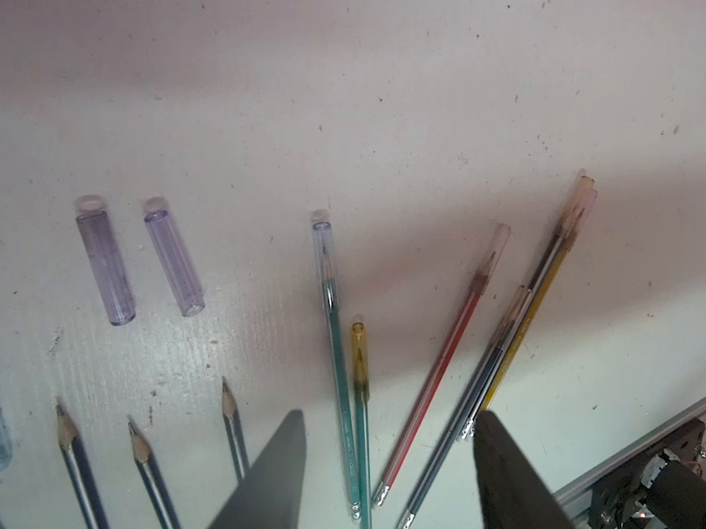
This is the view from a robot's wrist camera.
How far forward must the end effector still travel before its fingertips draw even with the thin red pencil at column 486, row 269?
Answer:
Approximately 15.9 cm
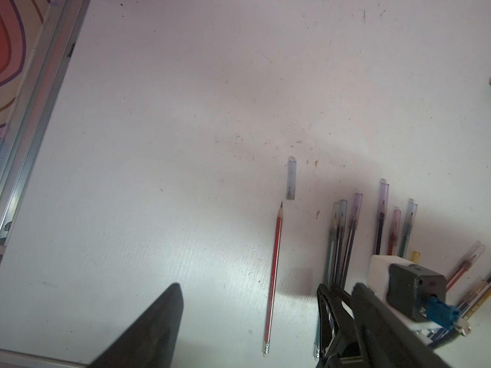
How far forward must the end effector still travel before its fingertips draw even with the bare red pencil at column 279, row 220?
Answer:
Approximately 16.1 cm
